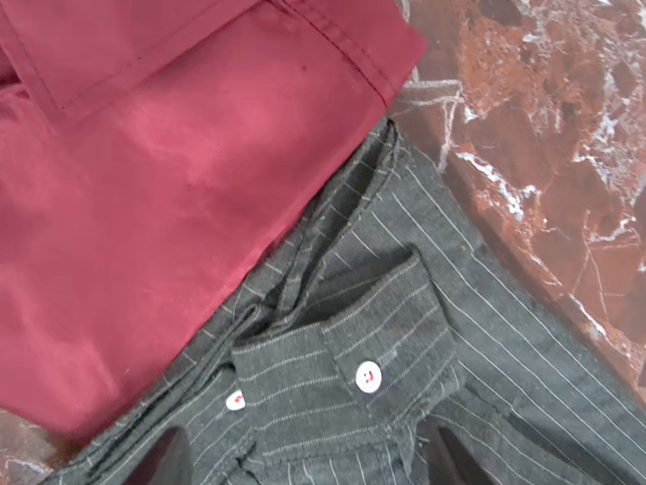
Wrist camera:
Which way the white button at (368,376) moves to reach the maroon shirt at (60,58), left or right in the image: left.
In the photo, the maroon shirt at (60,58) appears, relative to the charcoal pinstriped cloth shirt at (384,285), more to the left.
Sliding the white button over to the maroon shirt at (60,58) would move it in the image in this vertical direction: up.
